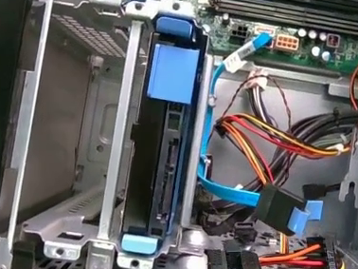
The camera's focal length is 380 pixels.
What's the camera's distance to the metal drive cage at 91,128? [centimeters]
33.6 centimeters
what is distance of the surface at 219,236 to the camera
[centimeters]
27.6 centimeters
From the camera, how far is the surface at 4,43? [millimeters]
168 millimeters
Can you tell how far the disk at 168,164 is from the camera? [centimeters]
18.6 centimeters
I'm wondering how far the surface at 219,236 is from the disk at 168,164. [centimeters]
11.4 centimeters
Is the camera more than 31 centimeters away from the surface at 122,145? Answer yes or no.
no
